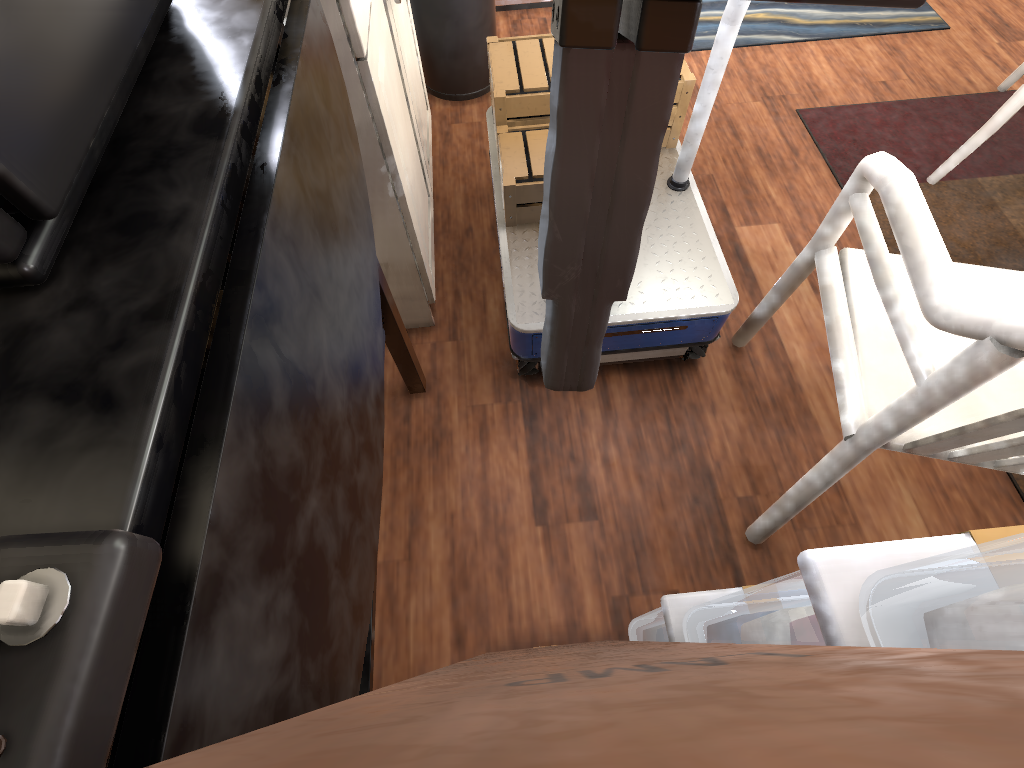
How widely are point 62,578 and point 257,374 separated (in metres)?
0.16

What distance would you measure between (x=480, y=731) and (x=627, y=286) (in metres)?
0.14

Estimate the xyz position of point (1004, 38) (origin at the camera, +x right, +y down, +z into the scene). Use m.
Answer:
(2.035, -1.427, 2.011)

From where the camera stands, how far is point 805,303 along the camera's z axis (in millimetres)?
1431

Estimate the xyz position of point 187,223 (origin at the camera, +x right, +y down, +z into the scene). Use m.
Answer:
(-0.220, -0.109, 0.331)

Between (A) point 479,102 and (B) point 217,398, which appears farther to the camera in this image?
(A) point 479,102

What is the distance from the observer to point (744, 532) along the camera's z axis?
3.731 ft

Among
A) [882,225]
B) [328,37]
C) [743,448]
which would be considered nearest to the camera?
[328,37]

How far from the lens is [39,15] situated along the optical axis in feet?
0.99

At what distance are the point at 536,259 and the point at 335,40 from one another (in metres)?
0.60

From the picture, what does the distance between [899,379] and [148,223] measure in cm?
102.4

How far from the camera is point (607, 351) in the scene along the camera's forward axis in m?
1.22

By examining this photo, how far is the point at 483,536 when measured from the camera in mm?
1152

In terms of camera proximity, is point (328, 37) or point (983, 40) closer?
point (328, 37)

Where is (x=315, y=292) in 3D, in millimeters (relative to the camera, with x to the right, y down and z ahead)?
(-177, -82, 439)

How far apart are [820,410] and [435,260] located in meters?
1.18

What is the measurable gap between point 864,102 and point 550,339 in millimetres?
2372

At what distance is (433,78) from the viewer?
74.14 inches

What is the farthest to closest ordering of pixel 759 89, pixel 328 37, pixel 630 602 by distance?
pixel 759 89, pixel 630 602, pixel 328 37

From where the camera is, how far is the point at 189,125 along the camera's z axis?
1.248ft

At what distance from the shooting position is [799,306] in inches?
56.16

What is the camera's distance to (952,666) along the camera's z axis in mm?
142

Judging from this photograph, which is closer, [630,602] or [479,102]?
[630,602]
